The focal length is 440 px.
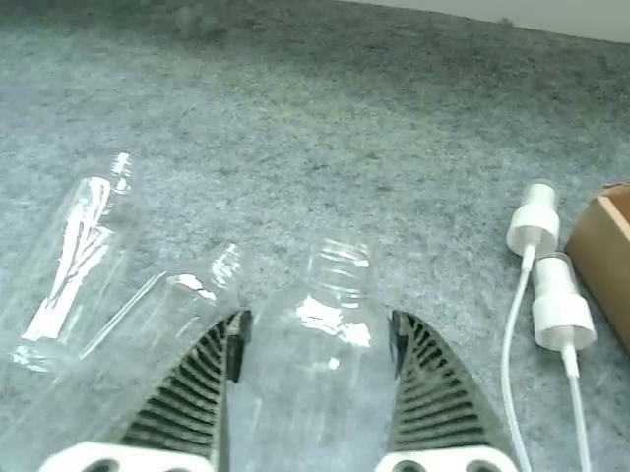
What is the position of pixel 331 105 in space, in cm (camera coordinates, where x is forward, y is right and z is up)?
(30.4, 0.3, 9.0)

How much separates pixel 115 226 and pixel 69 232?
0.024 meters

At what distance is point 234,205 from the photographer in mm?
250

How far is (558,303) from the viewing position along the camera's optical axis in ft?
0.627

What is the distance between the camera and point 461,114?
0.299 metres

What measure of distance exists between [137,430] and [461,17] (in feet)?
1.302

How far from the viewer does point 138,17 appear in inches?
14.91

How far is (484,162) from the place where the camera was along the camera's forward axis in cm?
27.1

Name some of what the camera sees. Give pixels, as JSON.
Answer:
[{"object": "clear bottle", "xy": [319, 345]}]

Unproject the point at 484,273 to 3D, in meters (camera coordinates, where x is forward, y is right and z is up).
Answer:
(0.222, 0.079, -0.019)

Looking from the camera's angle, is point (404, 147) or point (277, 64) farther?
point (277, 64)

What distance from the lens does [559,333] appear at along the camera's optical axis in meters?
0.187

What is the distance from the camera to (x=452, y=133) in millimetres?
288

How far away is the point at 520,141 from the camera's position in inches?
11.13

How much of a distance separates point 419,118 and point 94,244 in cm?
21.1

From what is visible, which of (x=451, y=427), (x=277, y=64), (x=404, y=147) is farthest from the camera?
(x=277, y=64)

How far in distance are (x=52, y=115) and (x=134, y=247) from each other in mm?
139
